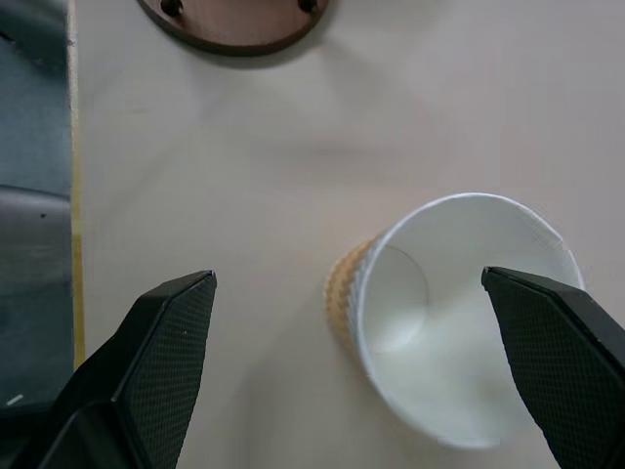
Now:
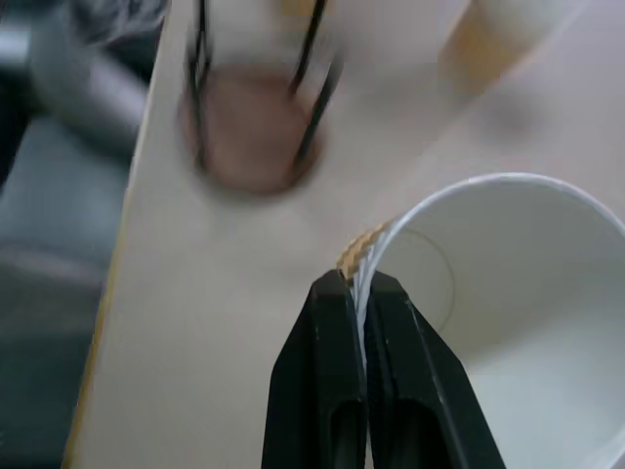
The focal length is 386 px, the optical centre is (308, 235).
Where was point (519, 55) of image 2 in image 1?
out of view
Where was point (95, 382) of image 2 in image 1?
[98, 326]
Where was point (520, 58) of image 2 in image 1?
out of view
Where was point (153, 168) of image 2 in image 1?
[109, 26]
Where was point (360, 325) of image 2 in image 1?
on the gripper
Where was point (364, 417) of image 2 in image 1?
on the gripper
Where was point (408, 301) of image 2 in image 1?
on the gripper
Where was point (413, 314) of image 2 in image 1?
on the gripper
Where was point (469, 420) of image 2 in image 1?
on the gripper
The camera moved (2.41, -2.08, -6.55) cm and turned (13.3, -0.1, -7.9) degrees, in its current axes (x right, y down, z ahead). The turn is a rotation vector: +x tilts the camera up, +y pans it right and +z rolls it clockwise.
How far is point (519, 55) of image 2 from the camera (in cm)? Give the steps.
Same point in image 1: out of view, so can't triangulate
Depth ~ 28.5 cm
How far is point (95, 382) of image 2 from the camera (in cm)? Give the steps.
Same point in image 1: (98, 326)
Lens distortion: small
Without the rotation = (98, 326) rotated by (-13.3, 0.1, 7.9) degrees = (65, 394)
Disparity in x = 65 - 95 = -30 px
Pixels from centre = 65 - 308 = -243 px
Depth = (focal length * move right - pixels from centre * move ahead) / disparity = (386 * 2.41 - (-243) * (-6.55)) / (-30) = (930.26 - 1591.65) / (-30) = -661.39 / (-30) = 22.0 cm
